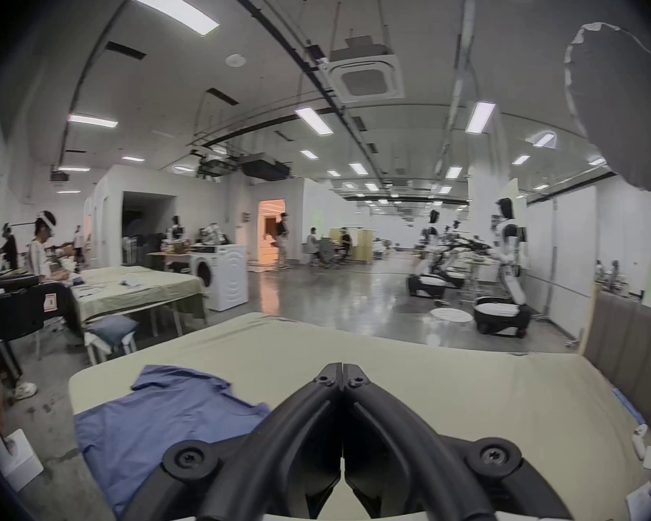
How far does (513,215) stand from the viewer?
74.56 inches

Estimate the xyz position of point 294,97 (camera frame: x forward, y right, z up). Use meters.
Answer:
(5.138, -0.938, 4.591)

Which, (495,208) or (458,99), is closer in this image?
(458,99)

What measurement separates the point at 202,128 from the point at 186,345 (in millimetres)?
8703

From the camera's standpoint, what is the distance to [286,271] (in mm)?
6331

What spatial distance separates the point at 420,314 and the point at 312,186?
6.30 metres

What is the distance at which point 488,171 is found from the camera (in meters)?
4.66

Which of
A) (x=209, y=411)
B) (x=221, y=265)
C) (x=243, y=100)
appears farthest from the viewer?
(x=243, y=100)

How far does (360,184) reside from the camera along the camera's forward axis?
8.24m

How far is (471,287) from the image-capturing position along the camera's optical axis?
168.25 inches

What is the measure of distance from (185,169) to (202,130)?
158.6 centimetres

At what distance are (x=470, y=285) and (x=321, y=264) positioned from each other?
452.3 cm

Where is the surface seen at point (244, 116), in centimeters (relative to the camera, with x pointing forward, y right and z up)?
(607.0, -270.3, 475.3)

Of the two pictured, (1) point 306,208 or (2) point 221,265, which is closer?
(2) point 221,265

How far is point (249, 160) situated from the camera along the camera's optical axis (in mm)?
6321

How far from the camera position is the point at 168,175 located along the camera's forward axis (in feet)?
18.27

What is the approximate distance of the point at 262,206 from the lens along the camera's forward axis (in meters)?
8.14

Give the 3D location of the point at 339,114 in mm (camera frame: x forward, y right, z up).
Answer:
(4106, 244, 3130)

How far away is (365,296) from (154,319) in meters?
3.25

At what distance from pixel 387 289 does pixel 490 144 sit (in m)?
5.09

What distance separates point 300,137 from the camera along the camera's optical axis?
8151mm

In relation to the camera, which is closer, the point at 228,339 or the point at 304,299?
the point at 228,339

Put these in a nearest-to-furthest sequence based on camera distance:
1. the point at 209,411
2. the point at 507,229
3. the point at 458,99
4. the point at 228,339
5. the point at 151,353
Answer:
the point at 209,411 < the point at 151,353 < the point at 228,339 < the point at 507,229 < the point at 458,99
